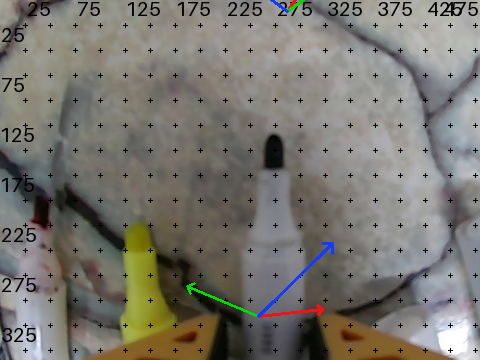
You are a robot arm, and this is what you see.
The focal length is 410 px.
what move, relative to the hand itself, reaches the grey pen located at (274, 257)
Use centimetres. right: 0.6 / up: 1.8 / forward: 0.3
